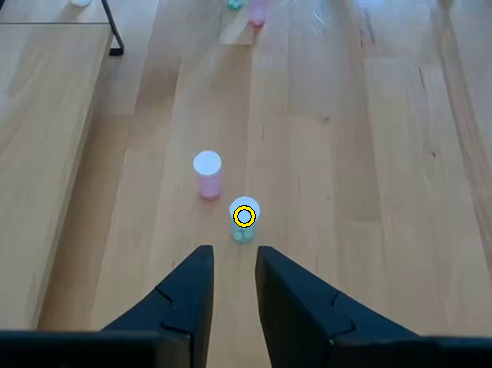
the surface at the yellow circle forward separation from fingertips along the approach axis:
19.5 centimetres
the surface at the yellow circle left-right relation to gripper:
Right
